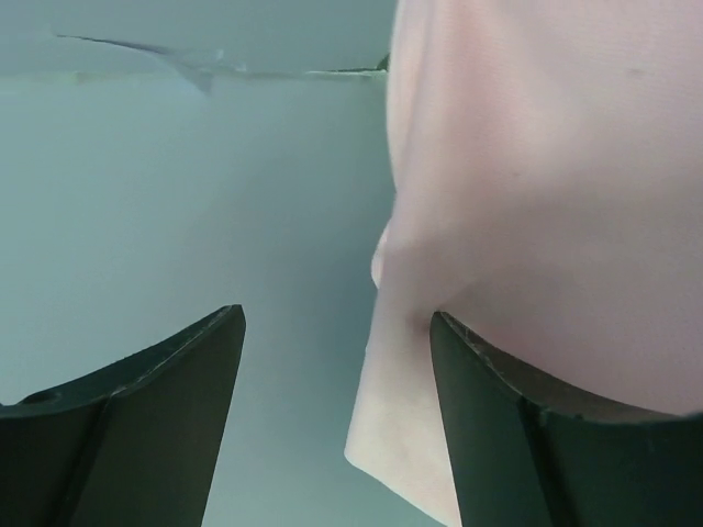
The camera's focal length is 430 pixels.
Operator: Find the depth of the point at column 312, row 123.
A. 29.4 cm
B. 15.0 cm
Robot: A
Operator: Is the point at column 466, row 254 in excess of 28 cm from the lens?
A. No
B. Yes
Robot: A
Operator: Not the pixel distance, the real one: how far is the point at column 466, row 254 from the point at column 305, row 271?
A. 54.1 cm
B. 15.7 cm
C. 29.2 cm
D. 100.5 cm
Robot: B
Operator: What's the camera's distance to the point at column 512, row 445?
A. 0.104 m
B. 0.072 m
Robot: B
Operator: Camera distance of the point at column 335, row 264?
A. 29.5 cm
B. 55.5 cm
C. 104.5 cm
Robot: A
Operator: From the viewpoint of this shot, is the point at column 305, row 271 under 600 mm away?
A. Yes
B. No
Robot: A
